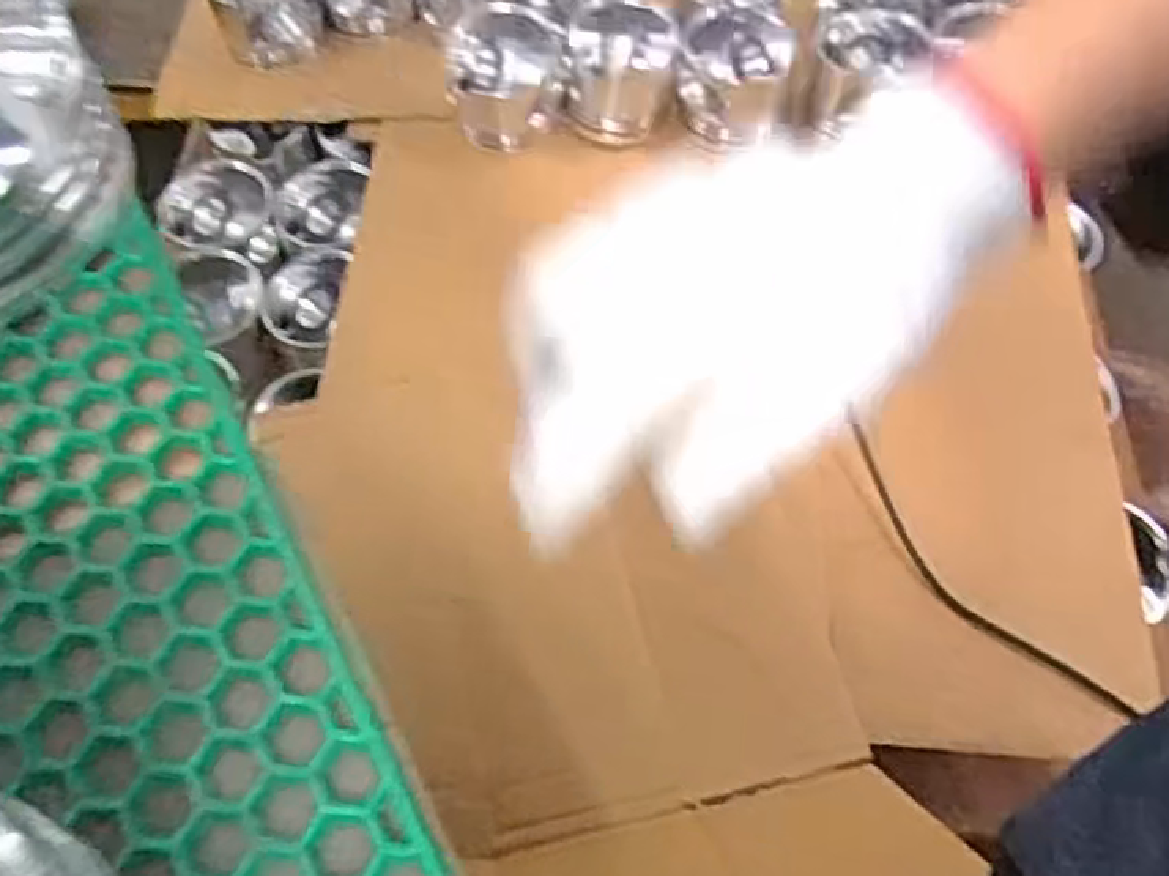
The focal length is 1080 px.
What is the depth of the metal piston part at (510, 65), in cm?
84.1
